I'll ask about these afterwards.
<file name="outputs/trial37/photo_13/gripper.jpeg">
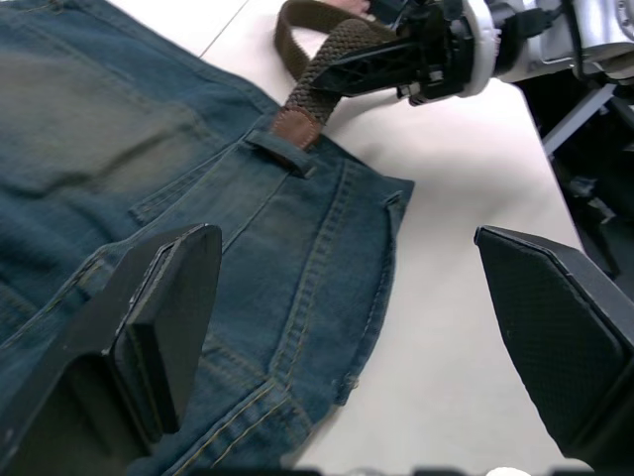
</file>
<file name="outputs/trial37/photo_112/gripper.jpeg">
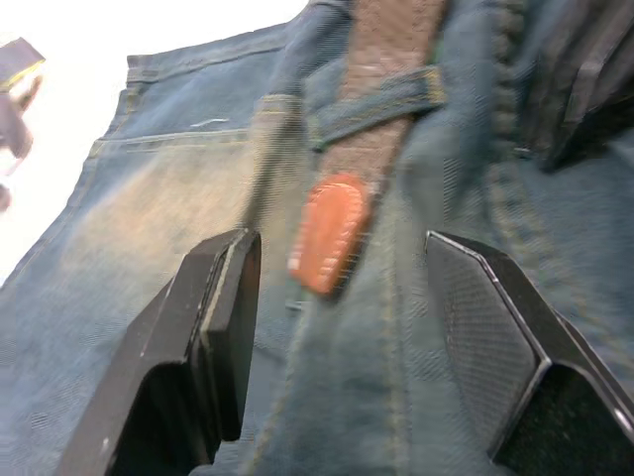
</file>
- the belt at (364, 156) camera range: 4.8 in
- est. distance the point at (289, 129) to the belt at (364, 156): 1.6 in
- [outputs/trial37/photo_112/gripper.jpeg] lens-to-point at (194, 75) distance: 8.6 in
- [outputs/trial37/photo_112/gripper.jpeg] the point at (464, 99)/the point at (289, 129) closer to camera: The point at (464, 99)
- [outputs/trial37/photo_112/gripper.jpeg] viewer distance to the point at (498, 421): 2.5 in
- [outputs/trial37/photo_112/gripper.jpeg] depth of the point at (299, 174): 5.7 in
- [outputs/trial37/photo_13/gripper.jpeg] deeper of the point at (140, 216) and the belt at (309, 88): The belt at (309, 88)
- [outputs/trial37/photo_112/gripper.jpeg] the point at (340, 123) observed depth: 5.1 in
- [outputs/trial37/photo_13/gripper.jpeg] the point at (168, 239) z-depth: 3.1 in
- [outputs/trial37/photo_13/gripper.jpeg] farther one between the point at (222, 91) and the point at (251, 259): The point at (222, 91)
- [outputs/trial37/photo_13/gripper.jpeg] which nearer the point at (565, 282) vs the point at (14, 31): The point at (565, 282)
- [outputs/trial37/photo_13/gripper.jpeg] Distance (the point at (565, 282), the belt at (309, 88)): 10.5 in
